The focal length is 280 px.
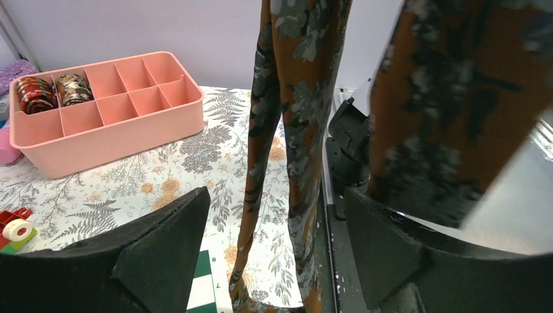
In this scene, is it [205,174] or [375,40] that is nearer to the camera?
[205,174]

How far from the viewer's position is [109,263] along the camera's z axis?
0.06 m

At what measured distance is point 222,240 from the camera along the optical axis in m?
0.42

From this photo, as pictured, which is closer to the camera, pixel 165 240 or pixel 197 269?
pixel 165 240

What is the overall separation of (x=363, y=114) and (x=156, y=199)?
356 mm

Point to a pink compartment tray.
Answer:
[111, 124]

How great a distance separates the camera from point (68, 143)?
43.9 centimetres

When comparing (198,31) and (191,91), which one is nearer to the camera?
(191,91)

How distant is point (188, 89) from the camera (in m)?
0.60

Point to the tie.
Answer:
(287, 150)

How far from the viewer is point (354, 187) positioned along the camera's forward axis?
0.49m

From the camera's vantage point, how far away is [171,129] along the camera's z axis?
0.53 m

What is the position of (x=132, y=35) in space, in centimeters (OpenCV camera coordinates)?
(-34.9, -29.7, 66.5)

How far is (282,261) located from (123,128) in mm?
343

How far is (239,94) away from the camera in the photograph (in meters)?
0.70

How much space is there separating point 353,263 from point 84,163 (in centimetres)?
47.4

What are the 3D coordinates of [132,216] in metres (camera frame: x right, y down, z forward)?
(-0.229, 0.090, 0.437)

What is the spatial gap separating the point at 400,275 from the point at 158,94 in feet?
1.99

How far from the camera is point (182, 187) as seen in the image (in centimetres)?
48.6
